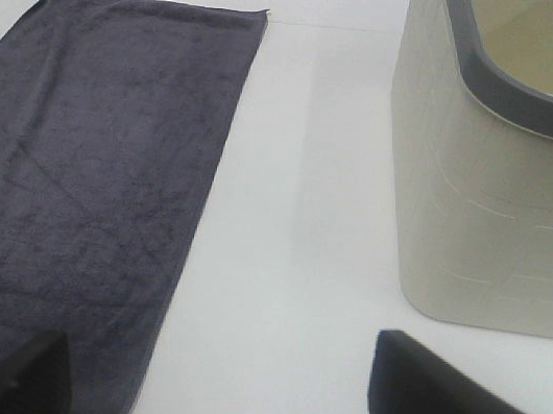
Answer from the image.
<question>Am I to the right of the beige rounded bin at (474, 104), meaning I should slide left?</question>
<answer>nope</answer>
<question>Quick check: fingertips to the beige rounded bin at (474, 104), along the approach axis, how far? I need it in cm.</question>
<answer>about 16.9 cm</answer>
